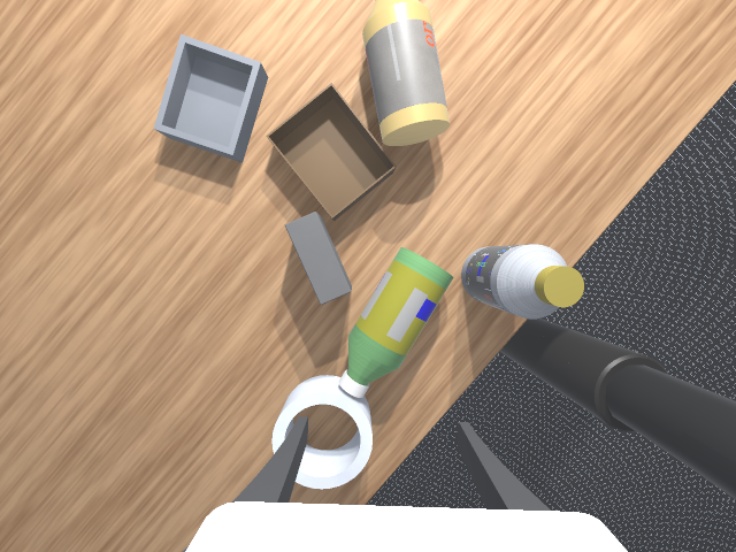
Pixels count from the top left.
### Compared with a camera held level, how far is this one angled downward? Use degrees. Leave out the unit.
86

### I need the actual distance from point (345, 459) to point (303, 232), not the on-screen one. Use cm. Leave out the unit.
24.2

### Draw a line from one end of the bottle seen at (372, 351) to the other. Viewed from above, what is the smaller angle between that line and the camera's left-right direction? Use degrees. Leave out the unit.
59

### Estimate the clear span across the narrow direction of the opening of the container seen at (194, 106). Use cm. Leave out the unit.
6.8

